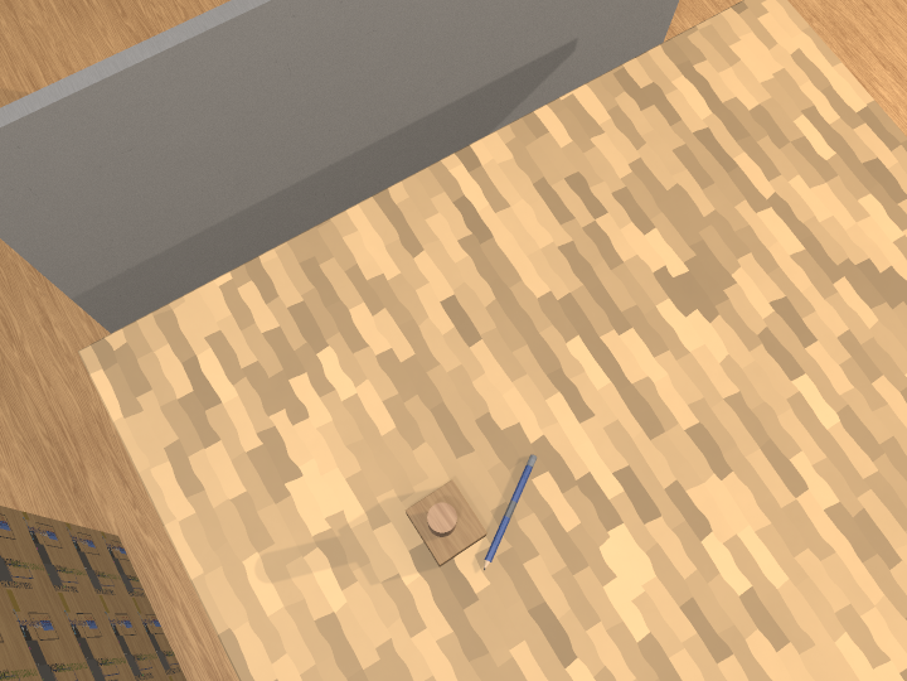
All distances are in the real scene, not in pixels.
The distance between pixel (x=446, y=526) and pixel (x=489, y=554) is 0.086 meters.
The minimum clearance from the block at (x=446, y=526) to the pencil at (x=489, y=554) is 0.008 meters.
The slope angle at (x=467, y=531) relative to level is 0°.
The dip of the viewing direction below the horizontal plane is 72°.
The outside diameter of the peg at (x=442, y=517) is 0.028 meters.
